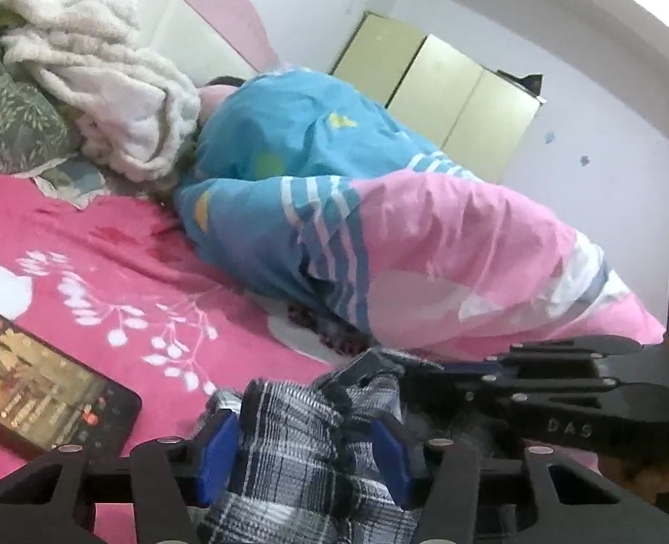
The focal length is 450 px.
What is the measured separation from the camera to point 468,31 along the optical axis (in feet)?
8.125

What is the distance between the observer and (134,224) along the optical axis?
545 millimetres

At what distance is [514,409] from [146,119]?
58.3 centimetres

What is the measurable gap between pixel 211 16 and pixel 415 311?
0.990m

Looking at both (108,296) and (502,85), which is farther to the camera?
(502,85)

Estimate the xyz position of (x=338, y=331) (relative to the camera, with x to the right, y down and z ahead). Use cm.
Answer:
(0.5, 7.7, 58.4)

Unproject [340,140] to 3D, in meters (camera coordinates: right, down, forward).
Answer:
(0.010, -0.191, 0.642)

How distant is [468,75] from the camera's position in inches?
83.58

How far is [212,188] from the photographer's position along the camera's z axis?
52.1 centimetres

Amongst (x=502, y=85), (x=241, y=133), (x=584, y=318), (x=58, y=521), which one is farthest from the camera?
(x=502, y=85)

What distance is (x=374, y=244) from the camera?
0.441m

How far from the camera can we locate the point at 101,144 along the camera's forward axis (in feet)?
1.825

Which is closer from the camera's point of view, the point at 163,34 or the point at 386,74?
the point at 163,34

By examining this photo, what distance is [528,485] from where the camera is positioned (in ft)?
0.254

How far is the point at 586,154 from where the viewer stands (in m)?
2.438

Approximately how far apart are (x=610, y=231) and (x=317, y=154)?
2520 mm

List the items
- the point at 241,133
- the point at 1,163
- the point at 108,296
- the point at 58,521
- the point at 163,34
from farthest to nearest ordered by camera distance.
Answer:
the point at 163,34
the point at 241,133
the point at 1,163
the point at 108,296
the point at 58,521

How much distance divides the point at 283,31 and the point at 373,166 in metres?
1.218

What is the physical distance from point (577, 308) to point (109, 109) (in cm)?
63.5

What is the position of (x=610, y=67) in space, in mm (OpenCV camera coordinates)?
(1814, -1378, 2349)

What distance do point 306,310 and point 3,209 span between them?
37.5 cm

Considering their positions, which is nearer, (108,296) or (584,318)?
(108,296)

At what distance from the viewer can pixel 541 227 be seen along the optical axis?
1.593 feet
